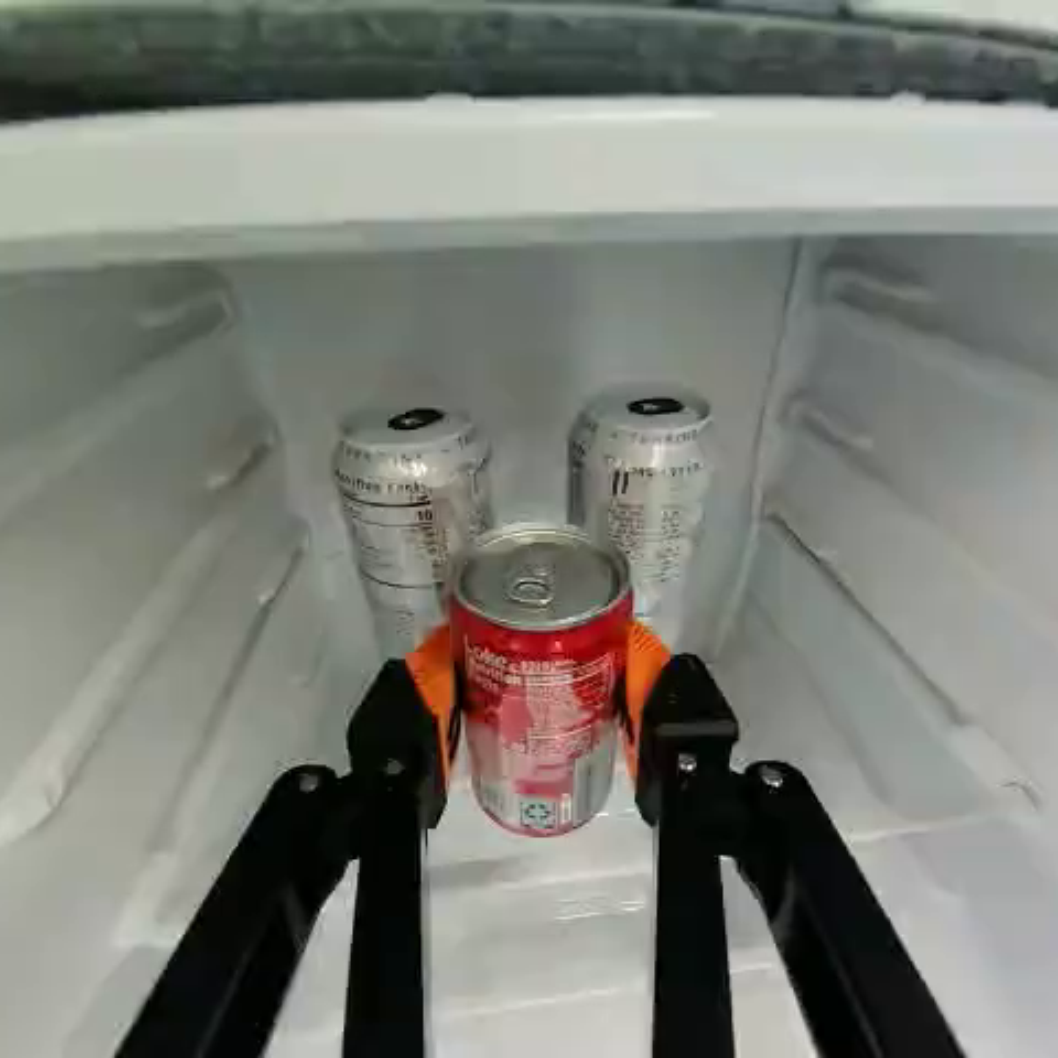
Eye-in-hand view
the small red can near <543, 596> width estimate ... 4.9 centimeters
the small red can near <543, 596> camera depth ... 15.3 centimeters
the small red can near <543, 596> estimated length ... 10.7 centimeters
